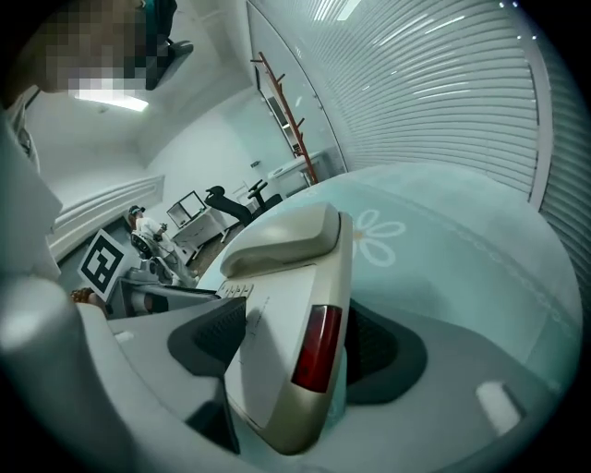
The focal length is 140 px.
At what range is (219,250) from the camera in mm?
2549

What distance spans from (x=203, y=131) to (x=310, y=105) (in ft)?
7.99

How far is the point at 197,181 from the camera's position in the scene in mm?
2516

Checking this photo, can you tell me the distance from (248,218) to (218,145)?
6.266ft

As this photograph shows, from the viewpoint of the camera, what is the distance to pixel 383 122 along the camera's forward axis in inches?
18.19

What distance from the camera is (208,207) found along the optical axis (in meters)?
2.66

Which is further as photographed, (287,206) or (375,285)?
(287,206)

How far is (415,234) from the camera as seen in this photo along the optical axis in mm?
181

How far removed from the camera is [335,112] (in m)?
0.71

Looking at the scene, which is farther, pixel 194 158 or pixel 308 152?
pixel 194 158

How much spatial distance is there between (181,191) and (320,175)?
10.014ft

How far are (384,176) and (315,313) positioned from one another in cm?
44.1

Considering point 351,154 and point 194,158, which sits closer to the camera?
point 351,154

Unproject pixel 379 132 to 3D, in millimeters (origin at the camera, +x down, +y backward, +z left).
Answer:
(-480, -520, -413)

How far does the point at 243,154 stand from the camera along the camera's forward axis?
8.029 feet

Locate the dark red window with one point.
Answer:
[317, 345]

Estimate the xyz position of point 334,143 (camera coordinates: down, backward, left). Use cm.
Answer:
(-69.5, -96.0, -31.7)

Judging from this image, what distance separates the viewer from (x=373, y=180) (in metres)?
0.37
